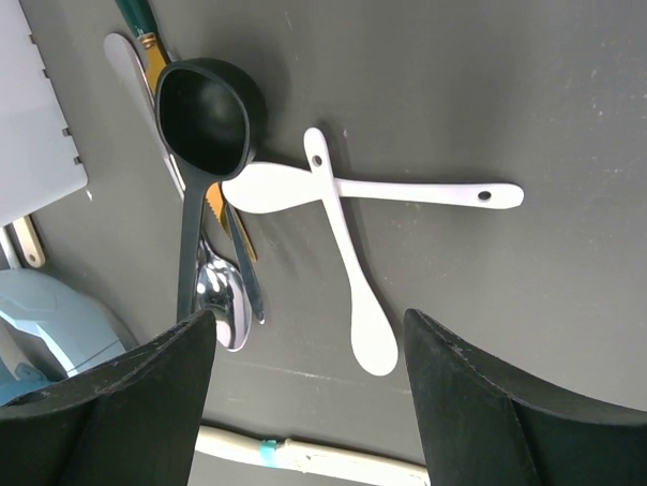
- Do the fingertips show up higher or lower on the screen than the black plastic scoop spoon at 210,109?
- Lower.
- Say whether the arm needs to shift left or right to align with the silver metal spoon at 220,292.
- Left.
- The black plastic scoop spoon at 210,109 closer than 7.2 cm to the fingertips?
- No.
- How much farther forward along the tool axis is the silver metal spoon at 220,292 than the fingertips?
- 5.7 cm.
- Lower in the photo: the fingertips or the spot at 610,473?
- The spot at 610,473.
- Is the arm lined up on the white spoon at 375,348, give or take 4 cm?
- No.
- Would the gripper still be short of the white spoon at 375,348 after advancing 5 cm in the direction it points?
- No.
